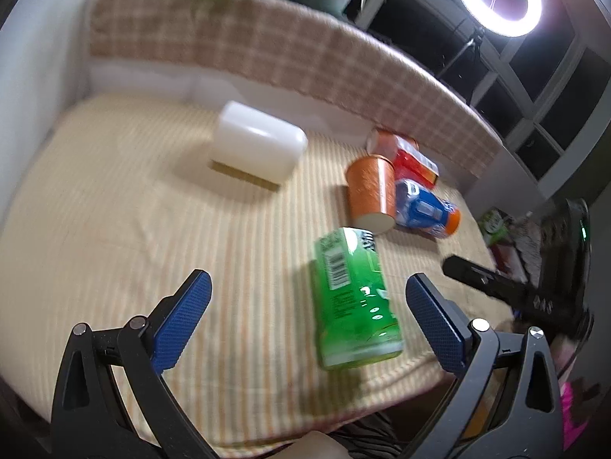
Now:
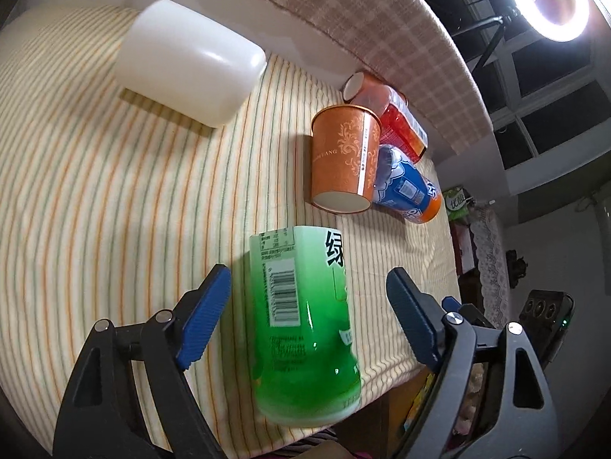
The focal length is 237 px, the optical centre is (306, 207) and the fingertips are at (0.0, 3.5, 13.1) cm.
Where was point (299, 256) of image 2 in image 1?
[344, 244]
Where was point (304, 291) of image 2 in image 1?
[351, 264]
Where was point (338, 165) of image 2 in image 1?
[365, 196]
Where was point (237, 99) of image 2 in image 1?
[291, 165]
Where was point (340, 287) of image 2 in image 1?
[374, 262]
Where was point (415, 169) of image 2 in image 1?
[430, 193]
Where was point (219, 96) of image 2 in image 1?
[282, 163]
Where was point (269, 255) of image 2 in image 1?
[326, 248]
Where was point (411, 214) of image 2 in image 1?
[436, 230]
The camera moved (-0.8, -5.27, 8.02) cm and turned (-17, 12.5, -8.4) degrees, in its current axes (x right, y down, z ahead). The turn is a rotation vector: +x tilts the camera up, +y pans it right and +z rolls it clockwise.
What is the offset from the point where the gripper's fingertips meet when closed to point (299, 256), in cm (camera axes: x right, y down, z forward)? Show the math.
Same point in image 1: (344, 244)
Lens distortion: small
Corrected for the turn = (344, 244) rotated by (17, -12.5, 8.4) degrees = (291, 174)
Parallax in y = 174 − 256 = -82 px
Pixels from centre = 174 − 207 = -33 px
Depth = (focal length × move down − pixels from centre × move ahead) ÷ parallax = (237 × (-5.27) − (-33) × 8.02) ÷ (-82) = (-1248.99 − (-264.66)) ÷ (-82) = -984.33 ÷ (-82) = 12.0 cm
Right of the camera = (x − centre x) × depth ÷ focal length = (299 − 306) × 12.0 ÷ 237 = -0.4 cm
Down from the camera = (y − centre y) × depth ÷ focal length = (256 − 207) × 12.0 ÷ 237 = 2.5 cm
Offset = (right, down, depth) − fingertips = (-0.4, 2.5, 12.0) − (0.0, 3.5, 13.1) = (-0.4, -1.0, -1.1) cm
If I closed now, would that point be between the fingertips? maybe
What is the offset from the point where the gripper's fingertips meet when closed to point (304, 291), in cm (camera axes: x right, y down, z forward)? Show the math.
Same point in image 1: (351, 264)
Lens distortion: small
Corrected for the turn = (351, 264) rotated by (17, -12.5, 8.4) degrees = (295, 194)
Parallax in y = 194 − 291 = -97 px
Pixels from centre = 194 − 207 = -13 px
Depth = (focal length × move down − pixels from centre × move ahead) ÷ parallax = (237 × (-5.27) − (-13) × 8.02) ÷ (-97) = (-1248.99 − (-104.26)) ÷ (-97) = -1144.73 ÷ (-97) = 11.8 cm
Right of the camera ≈ -0.1 cm
Down from the camera ≈ 4.4 cm
Offset = (right, down, depth) − fingertips = (-0.1, 4.4, 11.8) − (0.0, 3.5, 13.1) = (-0.1, 0.9, -1.3) cm
If I closed now, would that point be between the fingertips? yes
